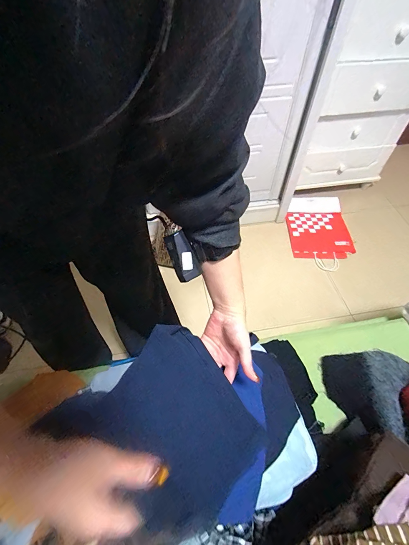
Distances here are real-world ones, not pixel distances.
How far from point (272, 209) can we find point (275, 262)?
0.884ft

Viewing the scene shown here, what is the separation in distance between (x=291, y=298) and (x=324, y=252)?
28.7 centimetres

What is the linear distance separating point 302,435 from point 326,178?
136.0cm

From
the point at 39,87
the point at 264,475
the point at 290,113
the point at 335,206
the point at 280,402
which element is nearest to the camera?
the point at 39,87

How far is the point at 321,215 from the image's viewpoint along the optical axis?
57.00 inches

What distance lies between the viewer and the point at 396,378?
512mm

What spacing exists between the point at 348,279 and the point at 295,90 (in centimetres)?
86.2

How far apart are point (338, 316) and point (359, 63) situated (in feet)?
3.335

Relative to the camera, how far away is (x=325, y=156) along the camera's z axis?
4.567 ft

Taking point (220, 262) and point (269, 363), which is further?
point (269, 363)

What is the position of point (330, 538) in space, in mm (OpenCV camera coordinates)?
(152, 319, 331)

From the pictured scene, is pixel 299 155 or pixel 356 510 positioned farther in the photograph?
pixel 299 155

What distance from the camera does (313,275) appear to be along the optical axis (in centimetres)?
129.4

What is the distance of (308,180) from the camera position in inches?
57.00

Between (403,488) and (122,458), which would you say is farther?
(403,488)

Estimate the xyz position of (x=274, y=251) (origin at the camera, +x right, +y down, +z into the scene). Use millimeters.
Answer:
(363, -111, 1427)

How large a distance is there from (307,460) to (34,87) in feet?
2.086

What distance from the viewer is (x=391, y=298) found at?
1197 mm

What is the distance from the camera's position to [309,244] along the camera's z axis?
4.438 feet

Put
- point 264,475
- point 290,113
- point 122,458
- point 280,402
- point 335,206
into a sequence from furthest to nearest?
1. point 335,206
2. point 290,113
3. point 280,402
4. point 264,475
5. point 122,458

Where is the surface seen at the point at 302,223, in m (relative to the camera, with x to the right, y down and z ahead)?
(0.509, -0.251, 1.425)

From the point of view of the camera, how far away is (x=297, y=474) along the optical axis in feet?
1.409

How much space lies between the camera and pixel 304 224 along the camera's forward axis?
1.423 m
